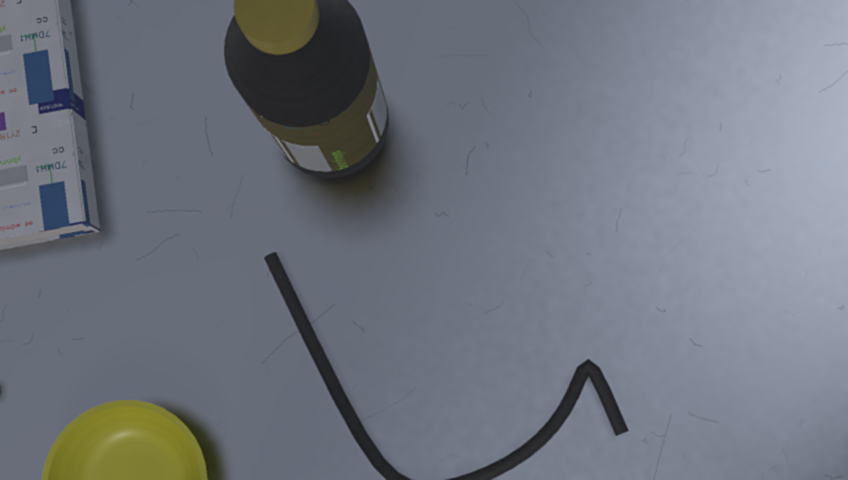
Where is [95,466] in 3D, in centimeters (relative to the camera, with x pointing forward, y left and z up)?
(58.1, 15.6, -10.8)

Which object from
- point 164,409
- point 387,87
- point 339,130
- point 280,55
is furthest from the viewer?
point 387,87

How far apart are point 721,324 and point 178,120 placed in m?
0.285

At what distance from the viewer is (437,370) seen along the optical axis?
584 mm

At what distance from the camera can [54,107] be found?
1.951 feet

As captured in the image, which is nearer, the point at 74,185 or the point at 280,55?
the point at 280,55

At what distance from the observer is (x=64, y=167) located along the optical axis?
1.932 ft

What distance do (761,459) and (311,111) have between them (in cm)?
26.6

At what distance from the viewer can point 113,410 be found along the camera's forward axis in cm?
57.1

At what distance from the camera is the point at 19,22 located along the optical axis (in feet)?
1.979

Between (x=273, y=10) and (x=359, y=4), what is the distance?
173 millimetres

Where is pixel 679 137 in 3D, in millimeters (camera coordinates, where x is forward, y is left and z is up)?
(597, -125, 50)

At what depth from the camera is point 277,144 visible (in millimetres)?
566

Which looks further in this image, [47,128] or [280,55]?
[47,128]

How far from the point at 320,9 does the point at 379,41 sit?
0.143 metres

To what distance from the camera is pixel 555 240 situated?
59.2cm

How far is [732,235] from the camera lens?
58.8 centimetres
